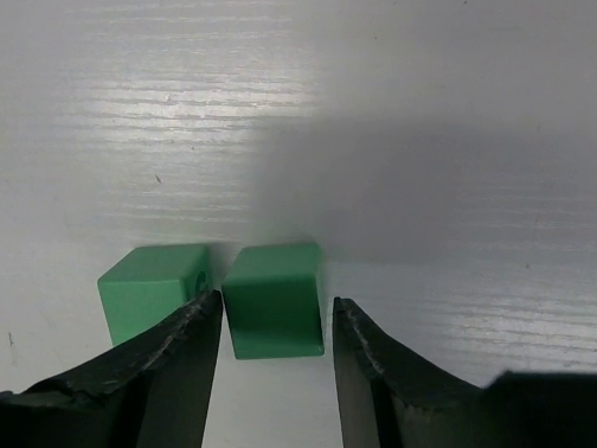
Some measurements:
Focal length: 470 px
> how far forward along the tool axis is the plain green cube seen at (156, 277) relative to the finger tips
6 mm
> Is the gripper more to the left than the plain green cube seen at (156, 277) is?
no
